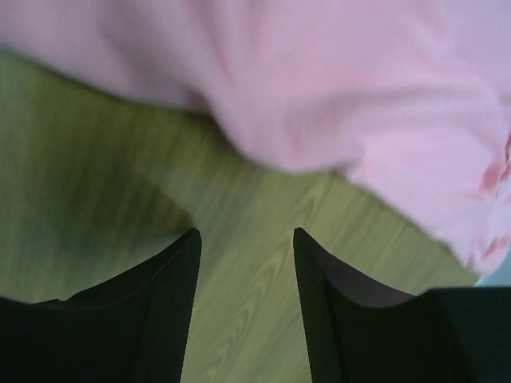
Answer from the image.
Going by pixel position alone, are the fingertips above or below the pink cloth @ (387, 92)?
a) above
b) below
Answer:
b
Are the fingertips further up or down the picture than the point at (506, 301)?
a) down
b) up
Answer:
b
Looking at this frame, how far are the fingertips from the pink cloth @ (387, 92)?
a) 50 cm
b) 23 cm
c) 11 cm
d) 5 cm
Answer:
c
